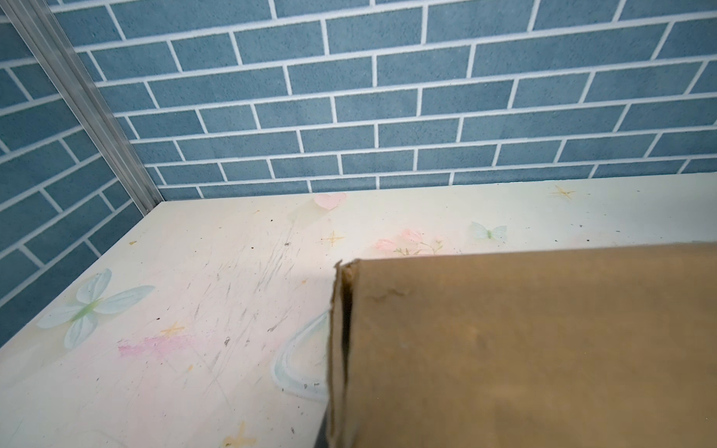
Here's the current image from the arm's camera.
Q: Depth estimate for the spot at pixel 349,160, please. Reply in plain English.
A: That's 452 mm.
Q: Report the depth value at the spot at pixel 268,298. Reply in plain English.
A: I'd say 275 mm.
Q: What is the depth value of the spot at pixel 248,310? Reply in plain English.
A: I'd say 265 mm.
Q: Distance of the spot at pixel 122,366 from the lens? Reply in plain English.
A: Depth: 228 mm.
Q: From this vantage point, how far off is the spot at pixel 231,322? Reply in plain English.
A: Around 256 mm.
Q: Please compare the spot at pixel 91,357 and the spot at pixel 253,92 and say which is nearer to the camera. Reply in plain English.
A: It's the spot at pixel 91,357.
